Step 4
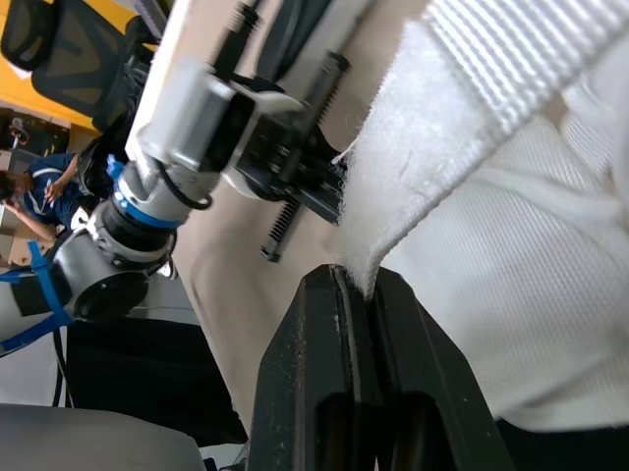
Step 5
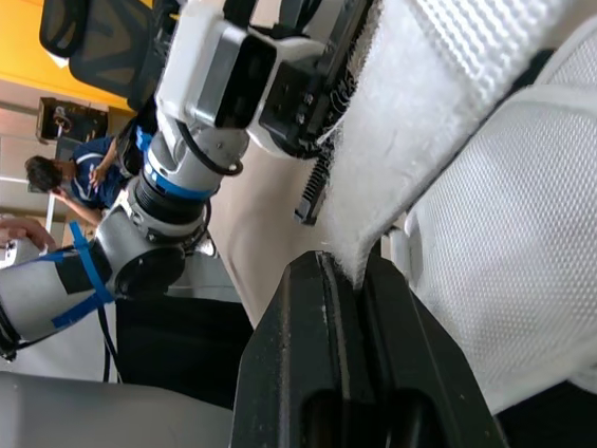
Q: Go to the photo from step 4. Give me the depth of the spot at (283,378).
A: 2.4 inches
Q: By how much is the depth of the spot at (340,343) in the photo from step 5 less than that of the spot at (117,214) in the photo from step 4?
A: 9.2 inches
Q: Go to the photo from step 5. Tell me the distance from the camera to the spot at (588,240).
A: 4.6 inches
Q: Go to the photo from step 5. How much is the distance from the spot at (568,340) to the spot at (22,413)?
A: 12.7 inches
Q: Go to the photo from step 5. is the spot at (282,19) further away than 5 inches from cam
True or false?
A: true
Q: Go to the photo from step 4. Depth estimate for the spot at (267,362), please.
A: 2.5 inches
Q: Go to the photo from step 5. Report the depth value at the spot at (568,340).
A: 4.5 inches
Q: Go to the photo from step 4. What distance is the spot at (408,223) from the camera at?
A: 2.6 inches
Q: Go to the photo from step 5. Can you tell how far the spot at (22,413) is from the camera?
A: 10.9 inches
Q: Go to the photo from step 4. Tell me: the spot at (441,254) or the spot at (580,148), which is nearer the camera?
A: the spot at (580,148)
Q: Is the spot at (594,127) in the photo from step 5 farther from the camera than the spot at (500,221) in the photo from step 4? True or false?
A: false
